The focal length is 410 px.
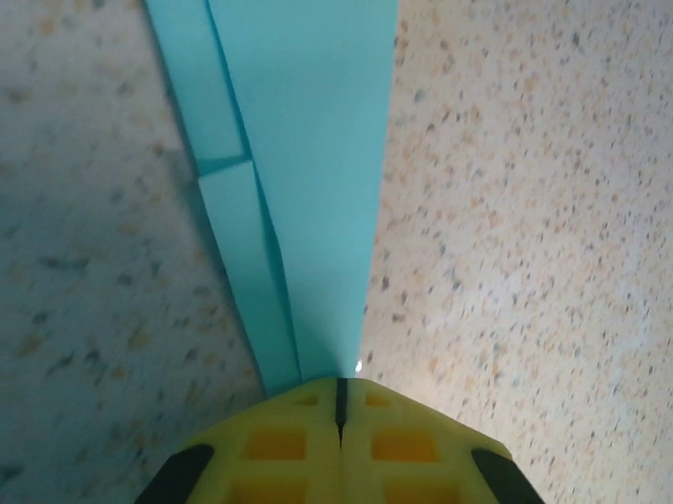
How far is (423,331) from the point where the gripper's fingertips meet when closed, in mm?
29

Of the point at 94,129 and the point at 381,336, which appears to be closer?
the point at 94,129

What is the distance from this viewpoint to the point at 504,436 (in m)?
0.13

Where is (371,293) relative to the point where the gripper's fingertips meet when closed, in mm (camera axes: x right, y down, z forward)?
(7, -24, 5)

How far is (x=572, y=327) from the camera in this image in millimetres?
144

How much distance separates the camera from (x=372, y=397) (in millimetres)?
80

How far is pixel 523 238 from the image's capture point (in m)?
0.12

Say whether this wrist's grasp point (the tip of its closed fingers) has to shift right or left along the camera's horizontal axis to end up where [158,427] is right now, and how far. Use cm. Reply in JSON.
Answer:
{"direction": "left", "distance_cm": 3.5}

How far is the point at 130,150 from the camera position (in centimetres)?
7.0

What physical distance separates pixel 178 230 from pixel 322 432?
1.72 inches

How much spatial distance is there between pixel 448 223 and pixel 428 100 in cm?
3.2

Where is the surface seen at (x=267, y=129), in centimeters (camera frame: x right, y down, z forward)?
(-1.2, -2.2, 7.2)

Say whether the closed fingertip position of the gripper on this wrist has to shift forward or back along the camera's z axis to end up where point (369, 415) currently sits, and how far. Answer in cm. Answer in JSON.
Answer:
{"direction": "back", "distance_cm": 2.1}

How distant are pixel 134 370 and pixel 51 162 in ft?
0.12

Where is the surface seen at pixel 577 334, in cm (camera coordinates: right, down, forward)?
(8.7, 3.0, 14.6)

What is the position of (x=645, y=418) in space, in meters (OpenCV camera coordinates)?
(0.139, 0.075, 0.182)

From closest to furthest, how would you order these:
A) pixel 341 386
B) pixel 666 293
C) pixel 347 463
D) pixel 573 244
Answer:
pixel 347 463
pixel 341 386
pixel 573 244
pixel 666 293

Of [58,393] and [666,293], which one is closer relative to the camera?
[58,393]

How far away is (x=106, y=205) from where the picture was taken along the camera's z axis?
0.225 feet

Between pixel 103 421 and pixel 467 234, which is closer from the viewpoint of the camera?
pixel 103 421

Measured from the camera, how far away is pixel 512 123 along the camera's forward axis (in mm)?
117

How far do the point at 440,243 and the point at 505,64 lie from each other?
5.4cm

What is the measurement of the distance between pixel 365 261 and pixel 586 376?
11.9 centimetres

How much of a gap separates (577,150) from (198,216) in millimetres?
123

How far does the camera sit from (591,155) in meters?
0.14

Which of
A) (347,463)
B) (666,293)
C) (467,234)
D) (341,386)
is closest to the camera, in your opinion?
(347,463)

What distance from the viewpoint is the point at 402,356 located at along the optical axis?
0.11m
